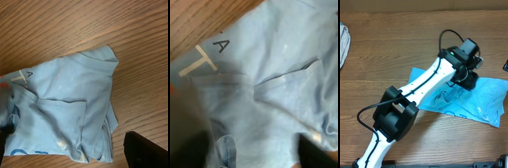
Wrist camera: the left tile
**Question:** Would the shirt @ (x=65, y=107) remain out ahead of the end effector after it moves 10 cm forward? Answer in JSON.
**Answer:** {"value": true}

